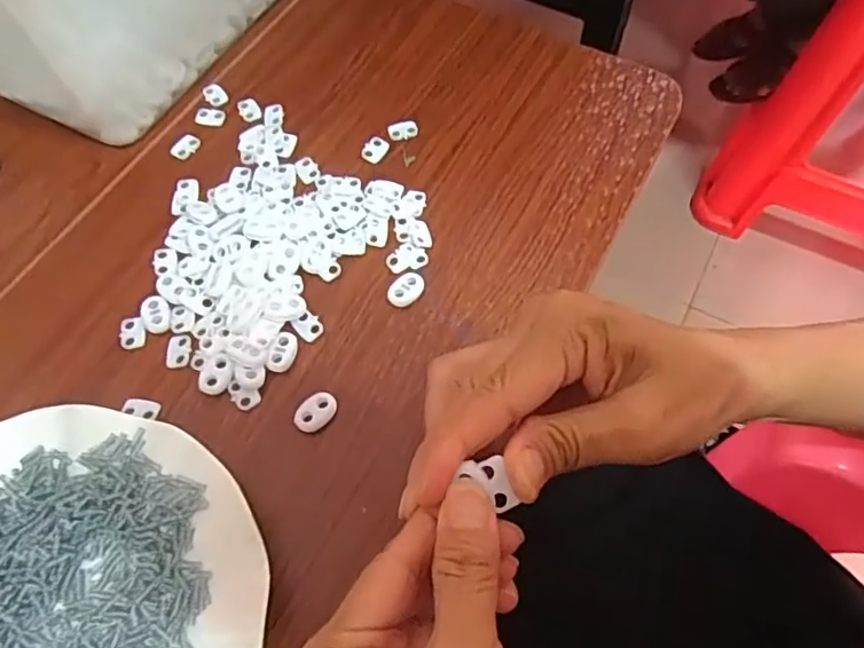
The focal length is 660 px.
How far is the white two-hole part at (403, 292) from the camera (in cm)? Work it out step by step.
Edge pixels: (389, 302), (422, 277)
True span ~ 2.3 cm
Apparent span = sqrt((422 - 389)**2 + (302 - 277)**2) = 41 px
Distance from the camera = focal length * true span / apparent span = 660 * 2.3 / 41 = 37.0 cm
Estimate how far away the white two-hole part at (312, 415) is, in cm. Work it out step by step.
Edge pixels: (332, 394), (299, 430)
True span ~ 2.5 cm
Apparent span = sqrt((332 - 299)**2 + (430 - 394)**2) = 49 px
Distance from the camera = focal length * true span / apparent span = 660 * 2.5 / 49 = 33.7 cm
